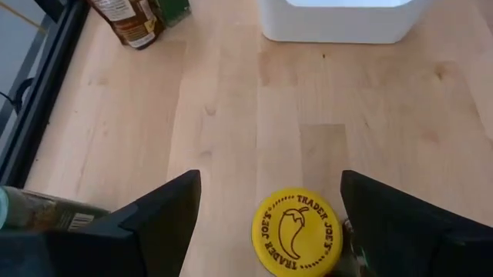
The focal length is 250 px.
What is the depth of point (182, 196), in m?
0.082
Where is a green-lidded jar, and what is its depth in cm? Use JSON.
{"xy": [33, 211], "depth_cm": 16.4}
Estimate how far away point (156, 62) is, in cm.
32.1
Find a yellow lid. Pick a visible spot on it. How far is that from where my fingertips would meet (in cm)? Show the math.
Where the fingertips would meet: at (271, 184), depth: about 11.0 cm
Yellow lid: at (296, 233), depth: about 13.0 cm
Forward = object depth - fingertip depth = 13.0 - 11.0 = 2.0 cm
Right of the fingertips: about 1.5 cm
Down from the fingertips: about 2.9 cm
Straight-line distance = sqrt(forward^2 + right^2 + down^2) = sqrt(2.0^2 + 1.5^2 + 2.9^2) = 3.8 cm
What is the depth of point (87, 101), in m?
0.305
